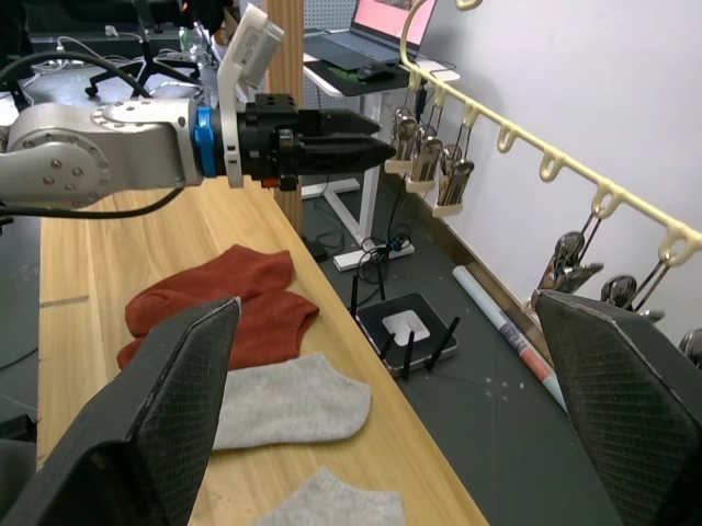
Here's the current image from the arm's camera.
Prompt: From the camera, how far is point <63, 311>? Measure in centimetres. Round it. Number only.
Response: 44

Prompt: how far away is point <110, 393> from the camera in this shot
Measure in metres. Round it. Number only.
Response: 0.06

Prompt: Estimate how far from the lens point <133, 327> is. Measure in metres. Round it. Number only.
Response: 0.41

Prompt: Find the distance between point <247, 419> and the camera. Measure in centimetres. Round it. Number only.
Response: 38

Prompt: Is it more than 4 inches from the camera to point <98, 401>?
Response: No.

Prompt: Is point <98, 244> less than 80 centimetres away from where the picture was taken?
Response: Yes.

